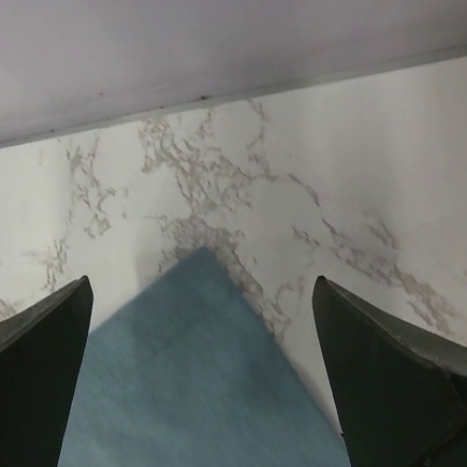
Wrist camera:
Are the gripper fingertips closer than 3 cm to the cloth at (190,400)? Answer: No
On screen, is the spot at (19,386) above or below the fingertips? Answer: Below
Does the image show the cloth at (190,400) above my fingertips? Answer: No
